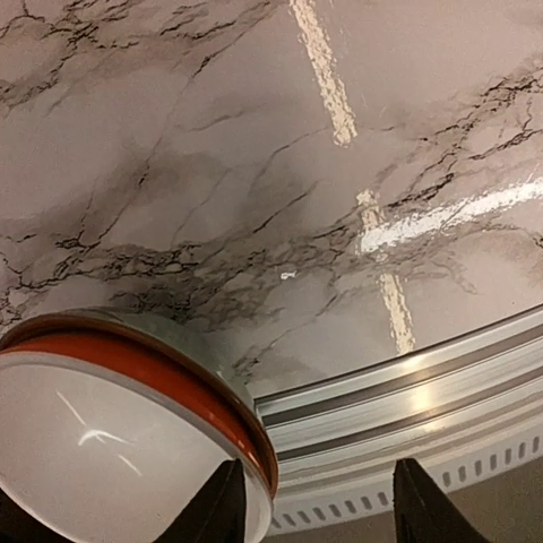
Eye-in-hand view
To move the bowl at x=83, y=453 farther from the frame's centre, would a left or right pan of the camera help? Right
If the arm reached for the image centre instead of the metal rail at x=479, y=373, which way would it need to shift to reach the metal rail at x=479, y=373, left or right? Right
